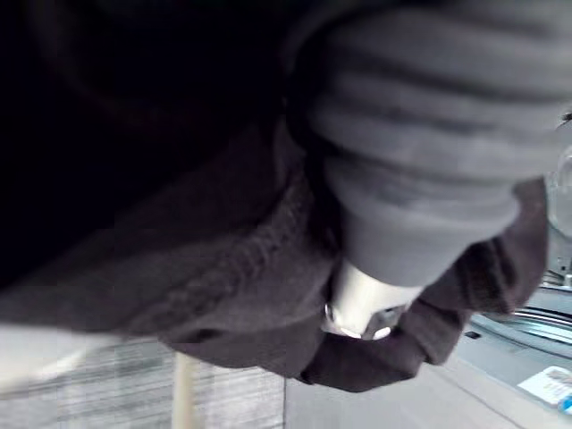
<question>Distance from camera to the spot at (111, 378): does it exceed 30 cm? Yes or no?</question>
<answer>yes</answer>
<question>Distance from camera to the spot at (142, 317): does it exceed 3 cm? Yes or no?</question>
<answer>yes</answer>
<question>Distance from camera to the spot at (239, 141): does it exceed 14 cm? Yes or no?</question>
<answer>no</answer>
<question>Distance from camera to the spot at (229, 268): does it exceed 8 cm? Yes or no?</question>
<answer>no</answer>
